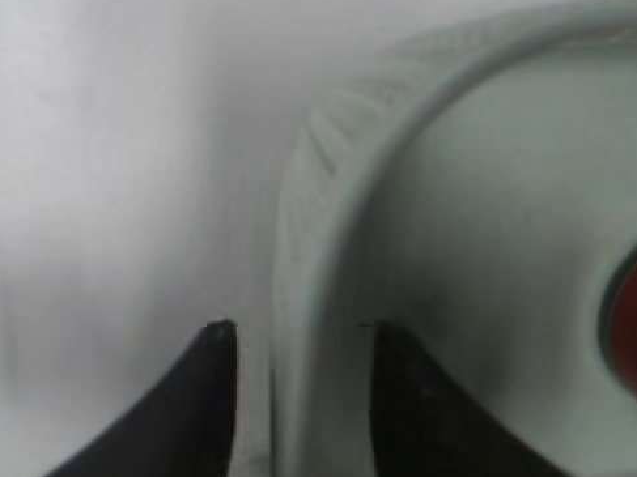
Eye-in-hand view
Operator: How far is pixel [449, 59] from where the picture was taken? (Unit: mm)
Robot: 145 mm
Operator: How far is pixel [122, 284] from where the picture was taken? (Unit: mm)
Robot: 151 mm
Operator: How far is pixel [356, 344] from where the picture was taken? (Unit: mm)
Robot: 156 mm
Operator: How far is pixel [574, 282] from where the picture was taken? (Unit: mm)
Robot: 161 mm
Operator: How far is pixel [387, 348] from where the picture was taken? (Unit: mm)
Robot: 108 mm
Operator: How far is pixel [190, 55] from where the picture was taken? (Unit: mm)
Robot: 139 mm
